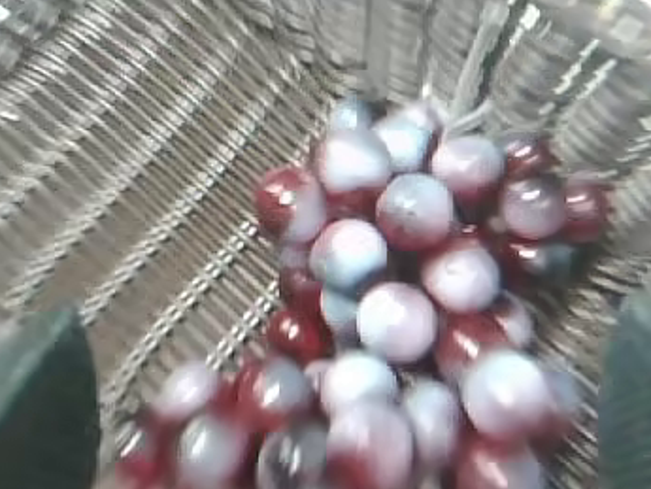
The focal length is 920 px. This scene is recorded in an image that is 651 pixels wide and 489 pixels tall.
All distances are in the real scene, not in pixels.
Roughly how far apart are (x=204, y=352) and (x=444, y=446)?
0.319ft

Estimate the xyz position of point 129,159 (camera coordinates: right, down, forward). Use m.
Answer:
(-0.065, -0.028, 0.309)

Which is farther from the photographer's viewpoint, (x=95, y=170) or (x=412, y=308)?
(x=95, y=170)

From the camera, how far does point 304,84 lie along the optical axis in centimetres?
30.4

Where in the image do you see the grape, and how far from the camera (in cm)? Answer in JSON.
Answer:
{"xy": [376, 372], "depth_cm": 22.4}

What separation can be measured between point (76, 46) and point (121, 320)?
0.099 meters

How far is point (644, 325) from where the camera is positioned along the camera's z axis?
108mm

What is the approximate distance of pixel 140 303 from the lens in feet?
0.971

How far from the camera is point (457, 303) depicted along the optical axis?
0.767 feet

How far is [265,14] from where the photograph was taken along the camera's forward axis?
31.1 centimetres

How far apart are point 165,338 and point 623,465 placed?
198 millimetres

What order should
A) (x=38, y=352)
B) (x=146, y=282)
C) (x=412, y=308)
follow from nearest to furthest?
1. (x=38, y=352)
2. (x=412, y=308)
3. (x=146, y=282)

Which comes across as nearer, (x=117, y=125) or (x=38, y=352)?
(x=38, y=352)

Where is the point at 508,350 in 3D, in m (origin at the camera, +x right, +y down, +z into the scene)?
(0.044, 0.025, 0.224)

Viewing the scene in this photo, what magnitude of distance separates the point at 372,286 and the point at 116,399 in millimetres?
97

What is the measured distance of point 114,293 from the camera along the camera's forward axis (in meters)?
0.298

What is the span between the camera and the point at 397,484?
21.0cm

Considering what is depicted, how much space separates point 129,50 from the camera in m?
0.318
